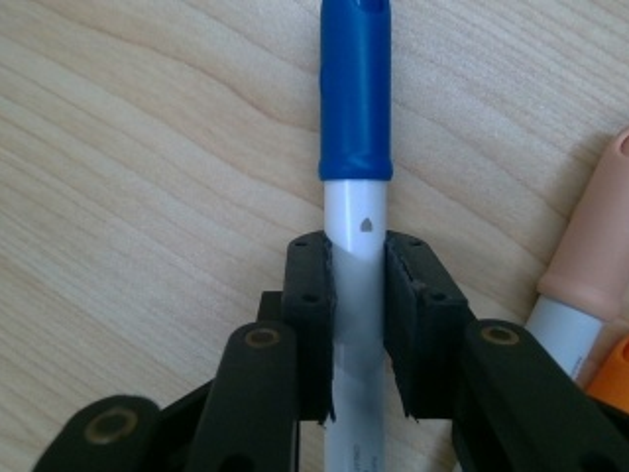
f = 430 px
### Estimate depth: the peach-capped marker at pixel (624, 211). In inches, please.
3.7

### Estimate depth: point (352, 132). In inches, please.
3.1

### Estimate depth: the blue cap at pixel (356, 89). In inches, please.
3.0

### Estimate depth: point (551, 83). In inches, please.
4.2

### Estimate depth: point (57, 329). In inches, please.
4.4

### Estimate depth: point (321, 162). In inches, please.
3.3

